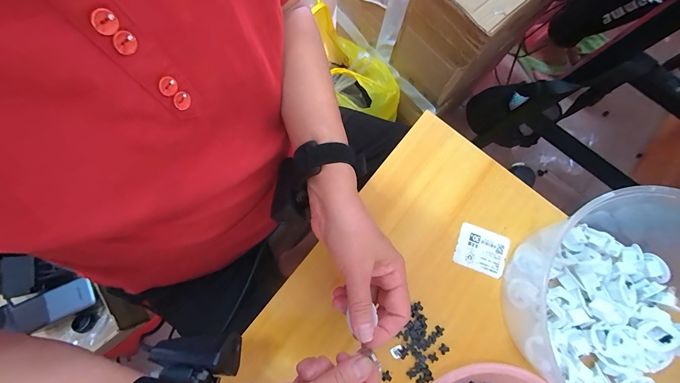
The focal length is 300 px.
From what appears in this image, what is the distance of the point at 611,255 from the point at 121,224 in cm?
49.1

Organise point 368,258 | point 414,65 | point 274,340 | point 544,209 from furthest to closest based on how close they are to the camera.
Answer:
point 414,65 → point 544,209 → point 274,340 → point 368,258

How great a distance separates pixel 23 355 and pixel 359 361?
245 mm

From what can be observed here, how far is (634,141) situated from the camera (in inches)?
35.88

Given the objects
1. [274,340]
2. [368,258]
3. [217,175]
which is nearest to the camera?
[368,258]

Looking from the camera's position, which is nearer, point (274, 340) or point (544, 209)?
point (274, 340)

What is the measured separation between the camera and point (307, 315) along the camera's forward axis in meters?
0.33

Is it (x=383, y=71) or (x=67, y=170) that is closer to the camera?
(x=67, y=170)

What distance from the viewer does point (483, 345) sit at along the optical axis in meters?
0.33

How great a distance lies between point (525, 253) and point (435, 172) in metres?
0.14

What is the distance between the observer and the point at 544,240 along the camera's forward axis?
337 mm

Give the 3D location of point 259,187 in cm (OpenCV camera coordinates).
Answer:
(-8.9, -0.4, 32.7)

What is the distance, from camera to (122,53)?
171mm

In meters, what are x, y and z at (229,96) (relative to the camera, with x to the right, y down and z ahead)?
(-0.091, -0.078, 0.243)

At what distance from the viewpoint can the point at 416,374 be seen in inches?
12.50

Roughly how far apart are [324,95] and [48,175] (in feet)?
0.68

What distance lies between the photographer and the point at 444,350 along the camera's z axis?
322 millimetres

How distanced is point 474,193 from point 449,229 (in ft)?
0.18

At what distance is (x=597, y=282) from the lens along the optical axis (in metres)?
0.32

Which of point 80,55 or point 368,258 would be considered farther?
point 368,258

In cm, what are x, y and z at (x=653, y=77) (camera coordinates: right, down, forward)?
(41.4, -15.1, 39.0)

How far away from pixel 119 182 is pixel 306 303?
218 mm

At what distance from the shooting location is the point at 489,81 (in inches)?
36.59
